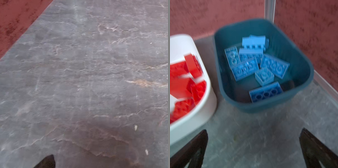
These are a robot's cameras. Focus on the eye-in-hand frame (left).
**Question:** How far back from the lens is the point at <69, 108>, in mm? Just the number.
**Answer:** 204

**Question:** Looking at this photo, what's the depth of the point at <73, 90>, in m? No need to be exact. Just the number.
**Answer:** 0.22

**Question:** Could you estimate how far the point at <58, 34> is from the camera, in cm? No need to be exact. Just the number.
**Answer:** 29

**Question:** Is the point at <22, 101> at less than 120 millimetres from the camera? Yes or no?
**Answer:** no

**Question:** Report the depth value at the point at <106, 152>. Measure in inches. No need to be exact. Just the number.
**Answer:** 6

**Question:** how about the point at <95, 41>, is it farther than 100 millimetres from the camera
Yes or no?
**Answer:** yes

